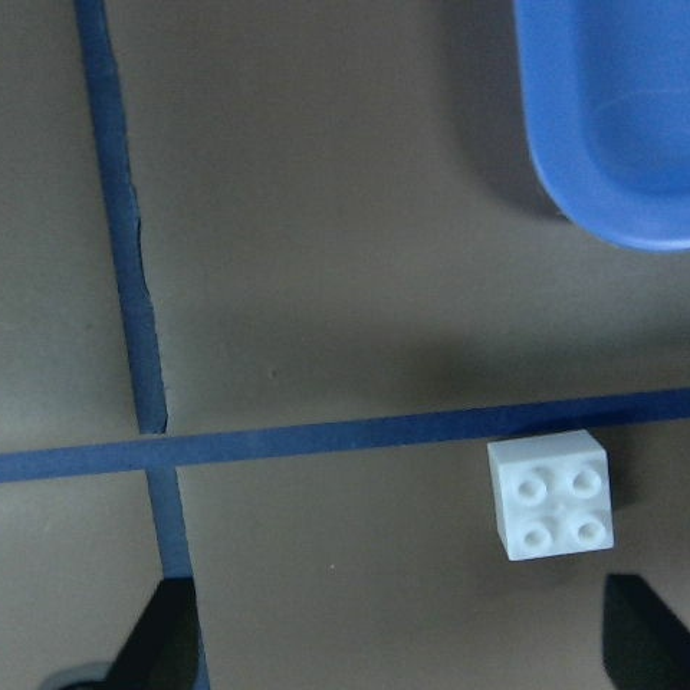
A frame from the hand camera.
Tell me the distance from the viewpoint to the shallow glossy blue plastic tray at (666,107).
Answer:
190 mm
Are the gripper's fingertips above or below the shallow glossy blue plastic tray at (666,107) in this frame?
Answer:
below
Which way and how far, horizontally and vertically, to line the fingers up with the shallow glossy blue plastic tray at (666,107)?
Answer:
right: 78 mm and up: 123 mm
